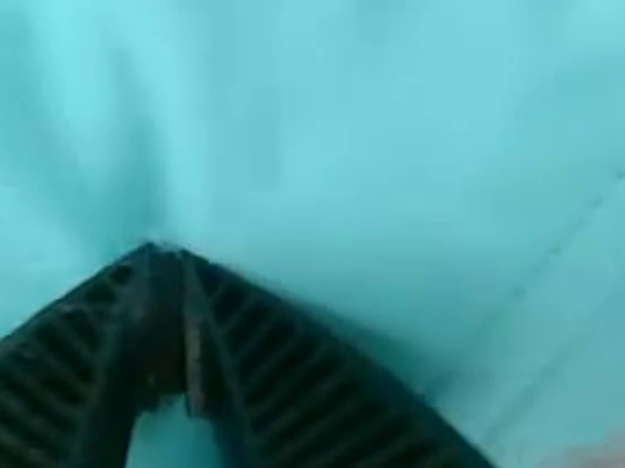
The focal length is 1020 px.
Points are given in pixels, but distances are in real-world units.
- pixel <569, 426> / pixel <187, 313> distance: 54 mm
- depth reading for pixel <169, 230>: 121 mm
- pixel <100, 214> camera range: 119 mm
